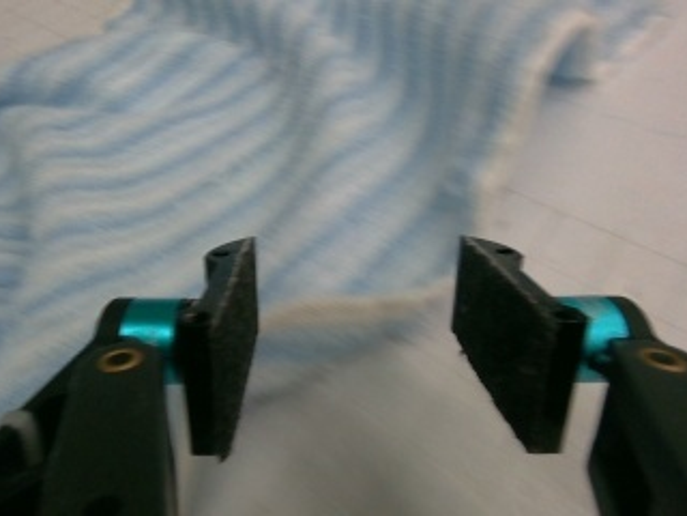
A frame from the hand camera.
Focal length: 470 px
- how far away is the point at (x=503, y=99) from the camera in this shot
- Depth: 18.8 cm.
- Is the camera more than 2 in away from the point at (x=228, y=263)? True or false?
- true
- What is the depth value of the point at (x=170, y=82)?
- 20.4 cm.
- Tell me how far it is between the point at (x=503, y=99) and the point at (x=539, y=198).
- About 4.8 cm.
